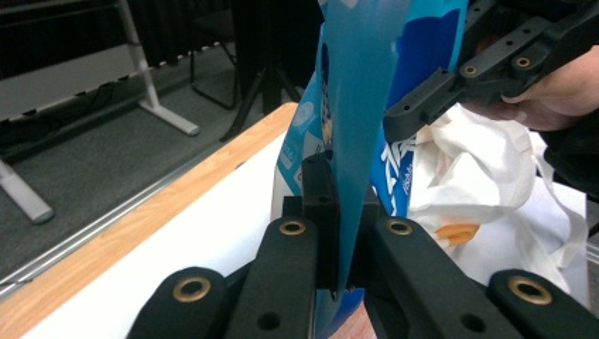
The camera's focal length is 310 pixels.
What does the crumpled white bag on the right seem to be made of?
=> It seems to be made of cloth.
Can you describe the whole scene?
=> Black gripper fingers are holding a blue and white package above a white table with a wooden edge. On the right, a hand is near another black gripper part, with a crumpled white bag below it. A dark grey floor and metal stand legs are visible in the background.
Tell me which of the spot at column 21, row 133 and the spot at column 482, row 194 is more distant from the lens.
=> spot at column 21, row 133
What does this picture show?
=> It shows a close view of a black gripper holding a shiny blue package over a white table, with a white bag and a person's hand nearby.
